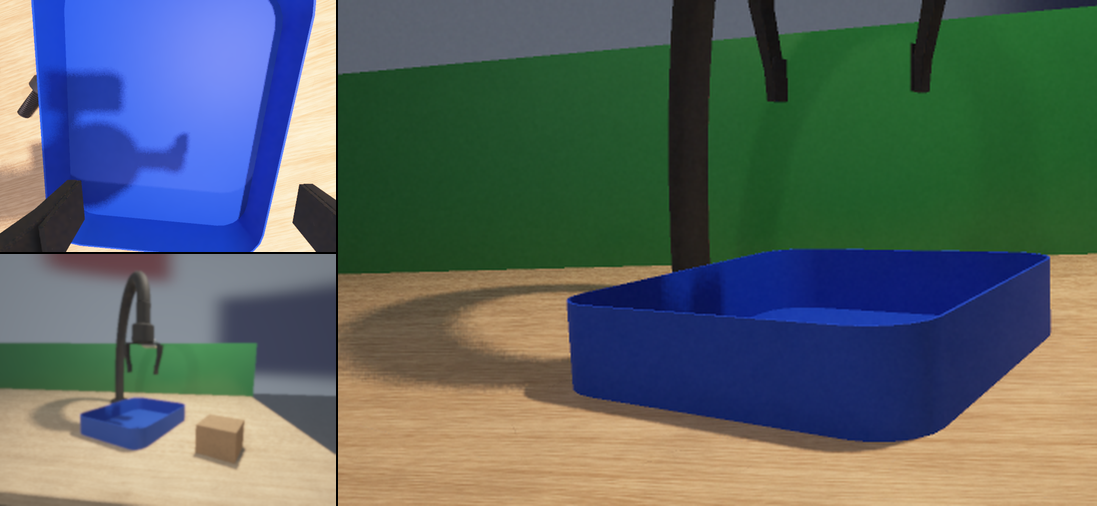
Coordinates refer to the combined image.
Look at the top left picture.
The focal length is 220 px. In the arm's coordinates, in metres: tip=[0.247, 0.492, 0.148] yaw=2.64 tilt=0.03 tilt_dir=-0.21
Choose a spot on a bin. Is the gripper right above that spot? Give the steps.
Bin: at (169, 115)
Spot straight below the gripper: (180, 117)
Gap right in the image: about -0.015 m
Gap up in the image: about 0.003 m
Image right, in the arm's axes = (cos(yaw), sin(yaw)) = (cos(2.64), sin(2.64)) = (-0.877, 0.481)
Image up, in the arm's axes = (-sin(yaw), cos(yaw)) = (-0.481, -0.877)
Move = gap right * image right + gap up * image up = -0.015 * (-0.877, 0.481) + 0.003 * (-0.481, -0.877) = (0.012, -0.010) m
Goal = tip + move = (0.247, 0.492) + (0.012, -0.010) = (0.259, 0.482) m
Distance to move = sqrt(0.012^2 + (-0.010)^2) = 0.016 m
Lined up (within 0.02 m)? 0.016 < 0.02, so yes
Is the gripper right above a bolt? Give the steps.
Bolt: at (30, 100)
Spot straight below the gripper: (180, 117)
Gap right in the image: about -0.184 m
Gap up in the image: about 0.022 m
Image right, in the arm's axes = (cos(yaw), sin(yaw)) = (cos(2.64), sin(2.64)) = (-0.877, 0.481)
Image up, in the arm's axes = (-sin(yaw), cos(yaw)) = (-0.481, -0.877)
Move = gap right * image right + gap up * image up = -0.184 * (-0.877, 0.481) + 0.022 * (-0.481, -0.877) = (0.151, -0.108) m
Goal = tip + move = (0.247, 0.492) + (0.151, -0.108) = (0.398, 0.384) m
Distance to move = sqrt(0.151^2 + (-0.108)^2) = 0.186 m
Lined up (within 0.02 m)? 0.186 >= 0.02, so no
